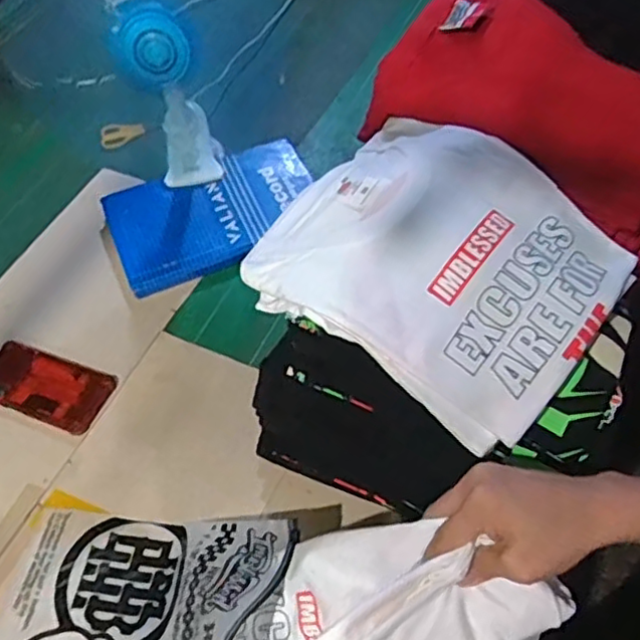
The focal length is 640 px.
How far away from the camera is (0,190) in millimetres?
1002

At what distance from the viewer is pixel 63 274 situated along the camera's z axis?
87.0 centimetres

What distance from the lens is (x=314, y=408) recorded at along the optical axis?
1.883 feet

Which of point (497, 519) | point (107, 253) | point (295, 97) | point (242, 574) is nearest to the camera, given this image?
point (497, 519)

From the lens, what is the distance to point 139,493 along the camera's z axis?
681mm

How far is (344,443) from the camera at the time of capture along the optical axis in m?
0.59

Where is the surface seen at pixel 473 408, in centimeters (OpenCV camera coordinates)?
(11.7, 6.8, 47.8)

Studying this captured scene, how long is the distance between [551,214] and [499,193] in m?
0.05

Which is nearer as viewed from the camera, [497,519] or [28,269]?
[497,519]

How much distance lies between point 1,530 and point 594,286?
2.081ft

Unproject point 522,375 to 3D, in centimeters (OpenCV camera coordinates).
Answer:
(15.5, 4.3, 48.1)

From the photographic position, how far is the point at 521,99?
58.1 centimetres

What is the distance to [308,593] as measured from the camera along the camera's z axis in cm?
51.5

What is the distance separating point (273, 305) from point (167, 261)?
34.1 cm

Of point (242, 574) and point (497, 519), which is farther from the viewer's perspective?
point (242, 574)

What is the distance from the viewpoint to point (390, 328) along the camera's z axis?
486mm

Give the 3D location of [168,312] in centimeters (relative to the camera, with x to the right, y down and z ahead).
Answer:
(-19.2, -0.7, 82.4)

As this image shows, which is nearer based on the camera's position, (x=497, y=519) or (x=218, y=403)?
(x=497, y=519)

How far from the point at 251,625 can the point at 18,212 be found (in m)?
0.72

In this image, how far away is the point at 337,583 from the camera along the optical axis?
1.647 feet

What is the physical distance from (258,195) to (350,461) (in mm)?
445

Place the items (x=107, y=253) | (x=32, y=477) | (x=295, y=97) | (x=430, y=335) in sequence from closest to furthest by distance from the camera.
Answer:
(x=430, y=335) → (x=32, y=477) → (x=107, y=253) → (x=295, y=97)

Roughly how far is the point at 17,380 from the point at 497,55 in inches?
24.66
